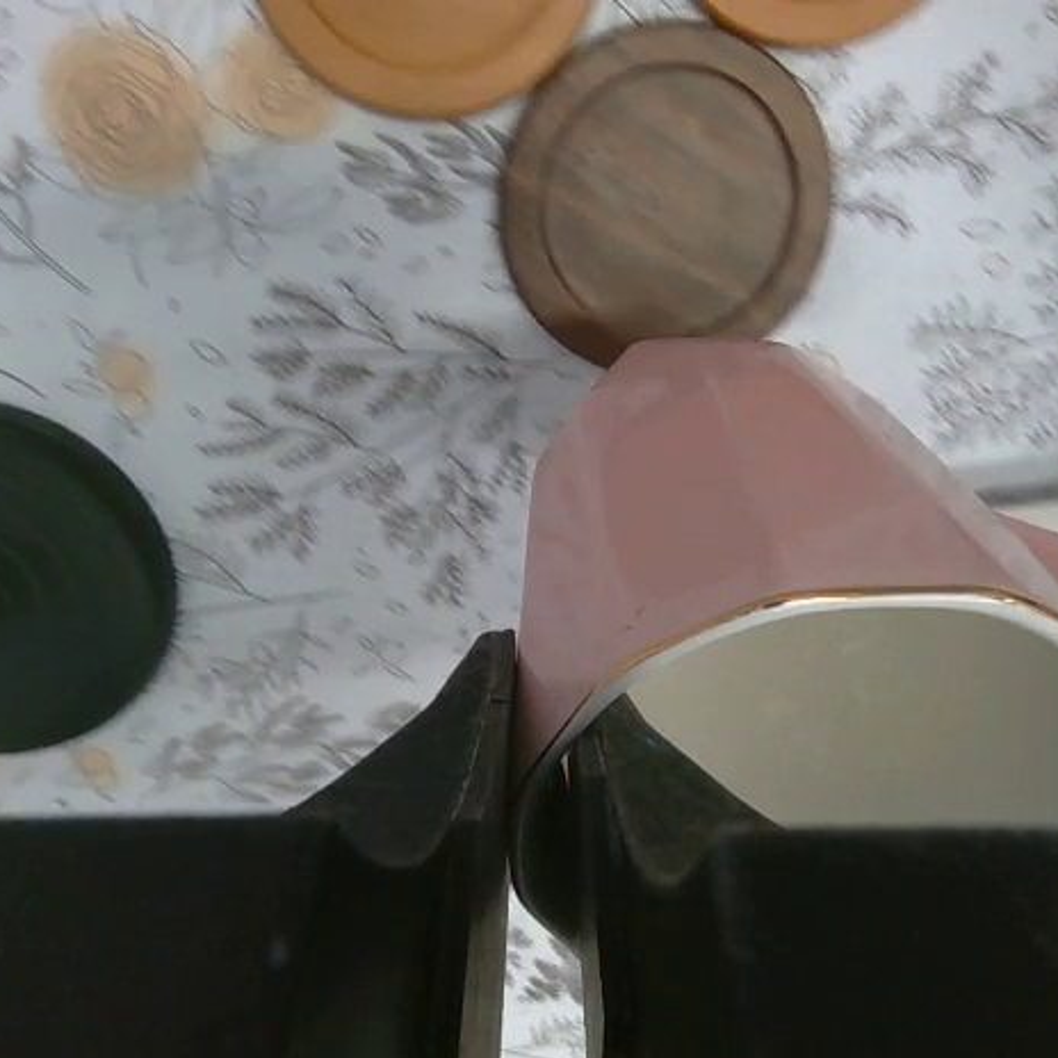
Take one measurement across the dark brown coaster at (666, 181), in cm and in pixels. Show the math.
Real size ≈ 8.9 cm
Opposite edges: (500, 221), (828, 154)
Size in pixels = sqrt((828 - 500)^2 + (221 - 154)^2) = 335 px
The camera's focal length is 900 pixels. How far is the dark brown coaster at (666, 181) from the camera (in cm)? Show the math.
Depth = focal length * real size / size in pixels = 900 * 8.9 / 335 = 23.9 cm
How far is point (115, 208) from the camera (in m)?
0.232
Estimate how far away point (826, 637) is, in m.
0.155
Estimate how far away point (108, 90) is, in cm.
22.2
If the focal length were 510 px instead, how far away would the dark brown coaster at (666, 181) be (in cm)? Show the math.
Depth = focal length * real size / size in pixels = 510 * 8.9 / 335 = 13.5 cm
